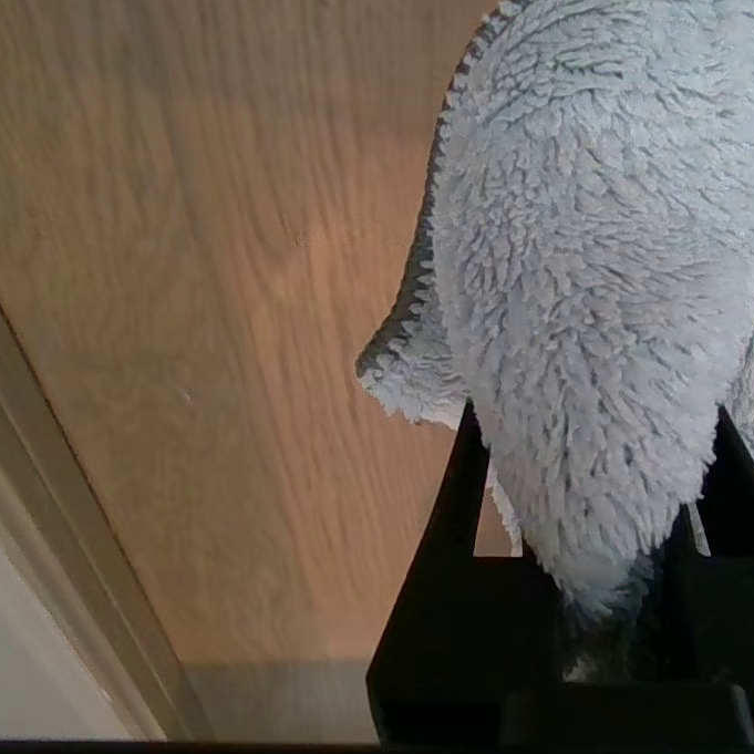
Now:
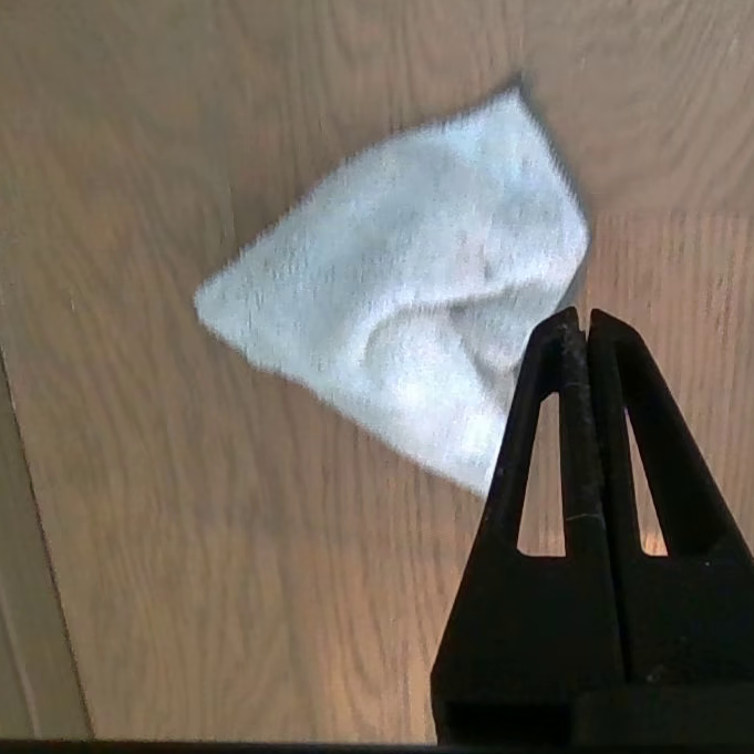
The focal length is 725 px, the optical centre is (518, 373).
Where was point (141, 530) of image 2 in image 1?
[5, 82]
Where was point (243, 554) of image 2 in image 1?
[126, 113]
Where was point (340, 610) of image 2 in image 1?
[239, 178]
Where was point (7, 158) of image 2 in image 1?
out of view
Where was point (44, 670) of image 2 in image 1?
out of view
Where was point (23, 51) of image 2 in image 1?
out of view
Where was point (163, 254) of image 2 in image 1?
out of view
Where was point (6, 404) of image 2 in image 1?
out of view
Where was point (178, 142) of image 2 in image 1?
out of view
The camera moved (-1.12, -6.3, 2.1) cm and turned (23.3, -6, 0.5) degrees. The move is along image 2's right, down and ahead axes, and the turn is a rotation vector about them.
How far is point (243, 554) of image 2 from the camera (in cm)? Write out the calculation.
In image 1: (126, 113)
Lens distortion: small
With the camera's turn undone = (126, 113) rotated by (-23.3, 6, -0.5) degrees = (237, 426)
Parallax in y = 426 − 554 = -128 px
Pixels from centre = 426 − 373 = 53 px
Depth = (focal length × move down − pixels from centre × move ahead) ÷ parallax = (725 × (-6.3) − 53 × 2.1) ÷ (-128) = (-4567.5 − 111.3) ÷ (-128) = -4678.8 ÷ (-128) = 36.6 cm
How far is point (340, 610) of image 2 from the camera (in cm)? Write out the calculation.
In image 1: (239, 178)
Lens distortion: small
With the camera's turn undone = (239, 178) rotated by (-23.3, 6, -0.5) degrees = (329, 482)
Parallax in y = 482 − 610 = -128 px
Pixels from centre = 482 − 373 = 109 px
Depth = (focal length × move down − pixels from centre × move ahead) ÷ parallax = (725 × (-6.3) − 109 × 2.1) ÷ (-128) = (-4567.5 − 228.9) ÷ (-128) = -4796.4 ÷ (-128) = 37.5 cm
